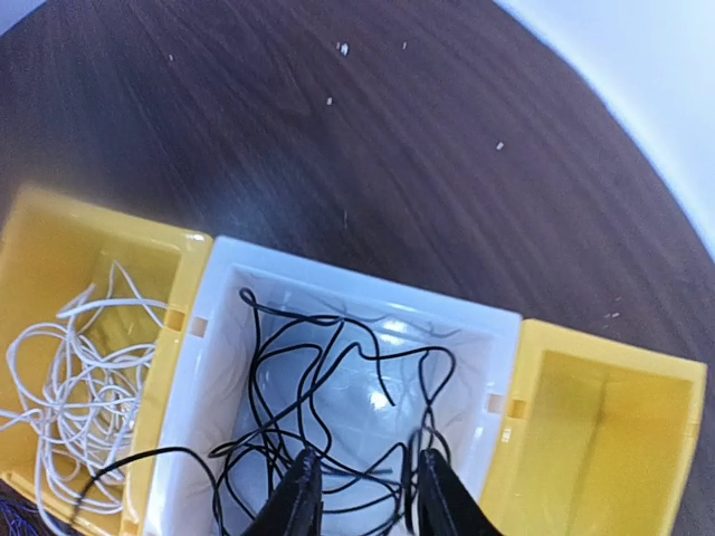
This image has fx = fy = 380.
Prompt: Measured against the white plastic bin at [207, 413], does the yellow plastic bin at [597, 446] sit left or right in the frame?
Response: Right.

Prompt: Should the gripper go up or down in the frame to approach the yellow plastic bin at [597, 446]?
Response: Down.

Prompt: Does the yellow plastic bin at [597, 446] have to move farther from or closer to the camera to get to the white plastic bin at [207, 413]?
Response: Closer.

